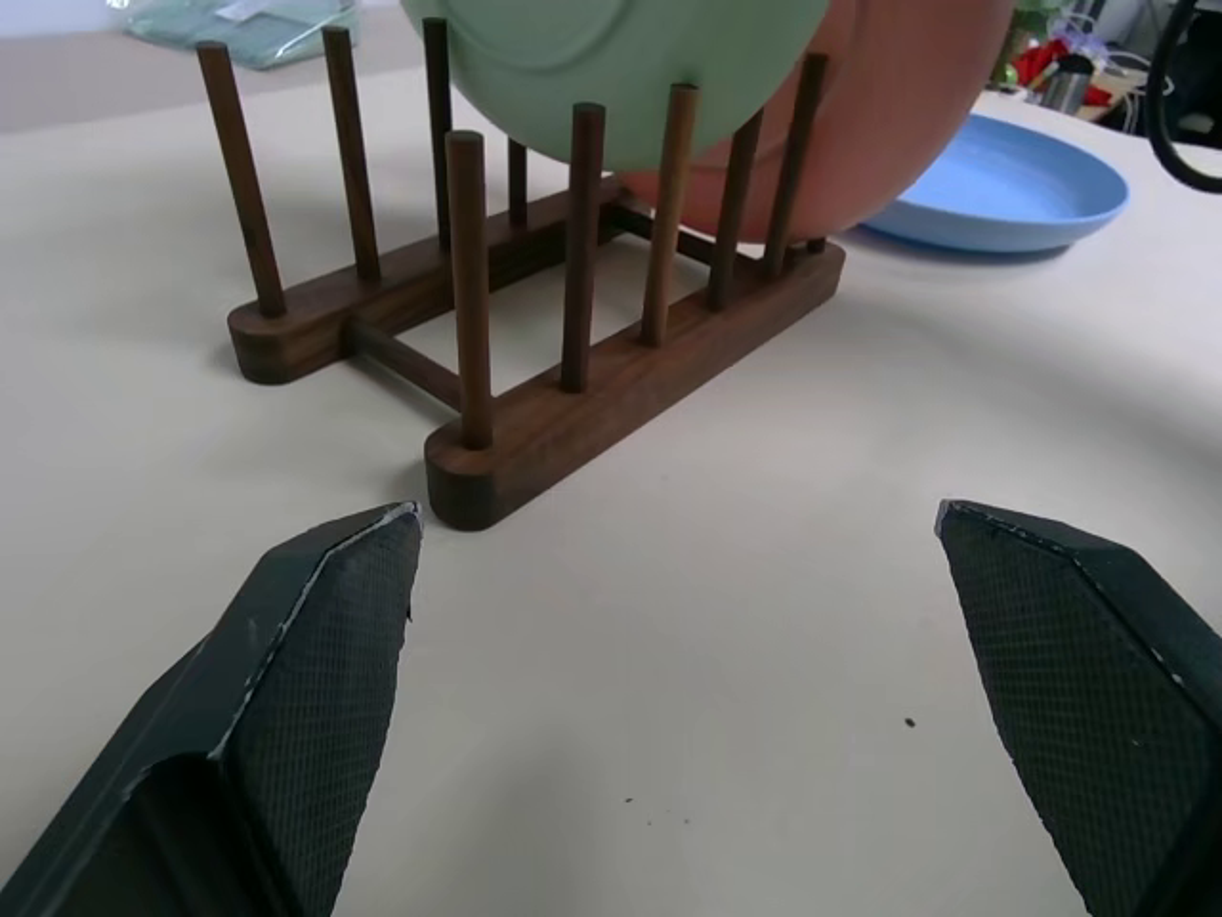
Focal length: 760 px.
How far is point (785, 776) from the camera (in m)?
0.15
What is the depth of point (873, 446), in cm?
23.9
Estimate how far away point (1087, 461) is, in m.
0.24
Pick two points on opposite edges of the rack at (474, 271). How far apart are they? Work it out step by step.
Real span ≈ 21.4 cm
Edges: (256, 291), (823, 240)
Span in the image = √((823 - 256)² + (291 - 240)²) = 569 px
